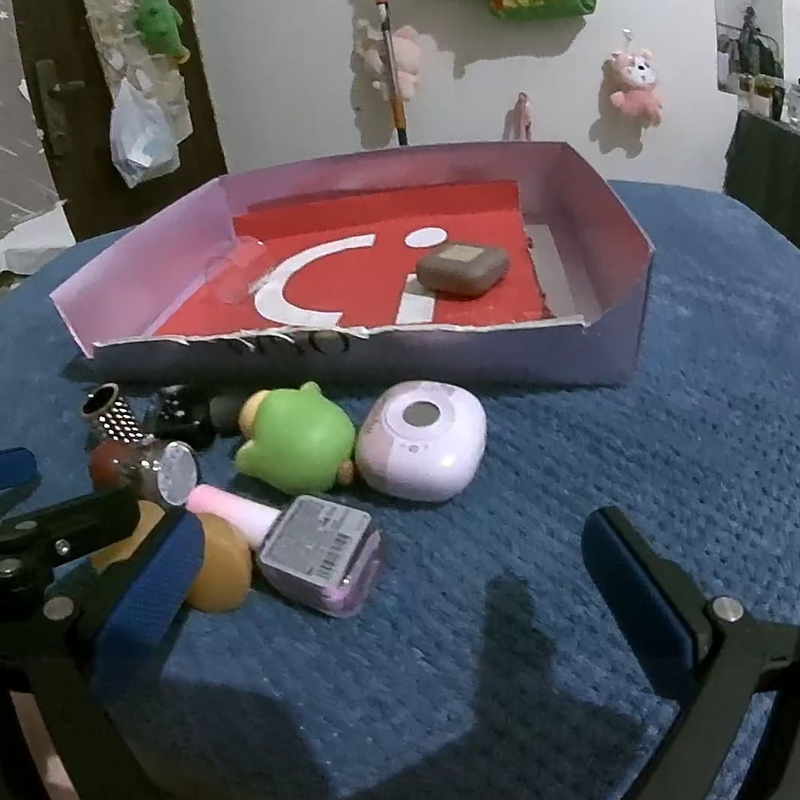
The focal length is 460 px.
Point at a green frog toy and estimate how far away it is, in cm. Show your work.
Pixel: (300, 436)
Edge pixels: (247, 438), (354, 438)
Apparent size = 354 - 247 = 107 px
Actual size ≈ 4.0 cm
Distance from the camera = focal length * actual size / apparent size = 460 * 4.0 / 107 = 17.2 cm
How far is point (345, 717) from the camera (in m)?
0.106
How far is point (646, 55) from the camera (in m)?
0.980
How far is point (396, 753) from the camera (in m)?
0.096
